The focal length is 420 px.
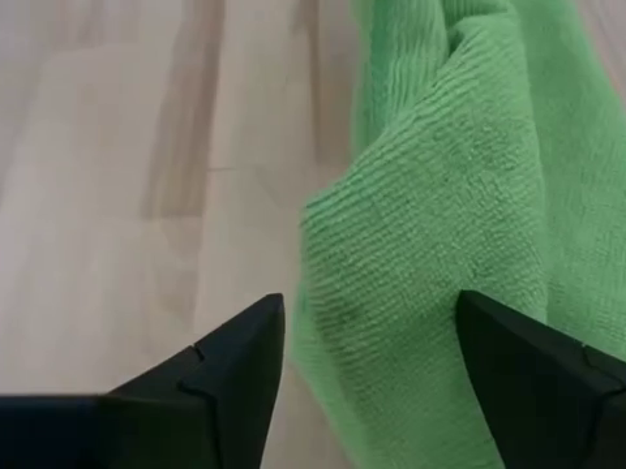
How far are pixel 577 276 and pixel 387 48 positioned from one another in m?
0.10

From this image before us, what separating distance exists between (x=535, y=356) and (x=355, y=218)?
0.05 meters

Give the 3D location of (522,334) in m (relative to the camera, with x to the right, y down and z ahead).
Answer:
(0.039, 0.019, 0.077)

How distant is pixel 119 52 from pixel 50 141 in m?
0.06

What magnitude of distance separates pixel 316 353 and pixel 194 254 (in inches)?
2.89

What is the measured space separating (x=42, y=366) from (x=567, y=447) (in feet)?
0.55

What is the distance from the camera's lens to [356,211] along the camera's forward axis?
0.325 feet

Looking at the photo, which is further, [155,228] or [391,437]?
[155,228]

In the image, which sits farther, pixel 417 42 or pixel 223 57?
pixel 223 57

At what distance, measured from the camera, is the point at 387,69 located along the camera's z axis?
0.11m

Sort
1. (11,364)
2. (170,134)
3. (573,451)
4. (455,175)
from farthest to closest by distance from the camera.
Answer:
(170,134)
(11,364)
(455,175)
(573,451)

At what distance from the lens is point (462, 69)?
103mm

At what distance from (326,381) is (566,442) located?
0.211 ft

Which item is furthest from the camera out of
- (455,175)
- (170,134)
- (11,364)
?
(170,134)

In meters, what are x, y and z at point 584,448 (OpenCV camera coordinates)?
(0.039, 0.031, 0.059)

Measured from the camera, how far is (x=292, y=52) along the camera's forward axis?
0.644ft

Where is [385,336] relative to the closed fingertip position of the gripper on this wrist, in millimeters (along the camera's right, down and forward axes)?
(3, 6, -4)

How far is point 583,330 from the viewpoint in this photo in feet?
0.42

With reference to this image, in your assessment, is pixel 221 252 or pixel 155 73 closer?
pixel 221 252

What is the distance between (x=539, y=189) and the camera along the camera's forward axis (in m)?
0.11

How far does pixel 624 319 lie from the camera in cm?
12.8

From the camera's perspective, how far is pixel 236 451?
6.9cm

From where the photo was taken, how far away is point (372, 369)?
0.351ft

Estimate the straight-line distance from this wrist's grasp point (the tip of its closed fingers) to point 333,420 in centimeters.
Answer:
4.3

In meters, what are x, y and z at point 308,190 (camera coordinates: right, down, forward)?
(-0.002, -0.017, 0.167)

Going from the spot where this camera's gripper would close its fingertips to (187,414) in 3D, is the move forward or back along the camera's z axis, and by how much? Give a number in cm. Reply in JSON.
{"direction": "back", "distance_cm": 5.7}

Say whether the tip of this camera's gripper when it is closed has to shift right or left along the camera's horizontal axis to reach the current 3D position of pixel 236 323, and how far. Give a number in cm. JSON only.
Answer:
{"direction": "left", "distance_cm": 3.0}
